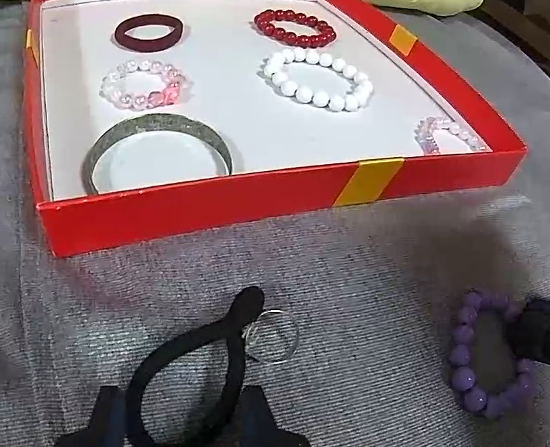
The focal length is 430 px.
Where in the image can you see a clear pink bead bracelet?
(142, 84)

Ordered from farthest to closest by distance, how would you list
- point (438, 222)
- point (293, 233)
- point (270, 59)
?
point (270, 59)
point (438, 222)
point (293, 233)

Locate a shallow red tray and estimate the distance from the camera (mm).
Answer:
(176, 220), 158 mm

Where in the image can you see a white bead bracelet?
[316, 78]

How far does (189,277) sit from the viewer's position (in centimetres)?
15.4

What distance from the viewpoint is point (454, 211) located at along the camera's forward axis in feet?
0.714

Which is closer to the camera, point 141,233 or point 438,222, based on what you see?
point 141,233

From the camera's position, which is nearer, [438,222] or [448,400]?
[448,400]

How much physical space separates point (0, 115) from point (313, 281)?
7.47 inches

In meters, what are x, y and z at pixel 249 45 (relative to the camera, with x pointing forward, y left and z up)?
(0.277, 0.012, 0.123)

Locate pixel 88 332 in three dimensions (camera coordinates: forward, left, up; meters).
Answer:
(0.130, 0.062, -0.036)

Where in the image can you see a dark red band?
[148, 32]

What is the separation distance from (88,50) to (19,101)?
6.0 cm

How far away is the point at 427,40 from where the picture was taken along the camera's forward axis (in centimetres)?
41.6

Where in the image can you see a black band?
[176,389]

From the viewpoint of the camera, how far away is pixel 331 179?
6.86 inches

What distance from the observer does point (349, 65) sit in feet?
0.879

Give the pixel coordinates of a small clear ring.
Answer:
(274, 337)

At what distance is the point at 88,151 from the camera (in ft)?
0.588

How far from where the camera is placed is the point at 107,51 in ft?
0.800

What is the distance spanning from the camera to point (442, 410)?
0.144 m

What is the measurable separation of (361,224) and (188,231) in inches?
3.06
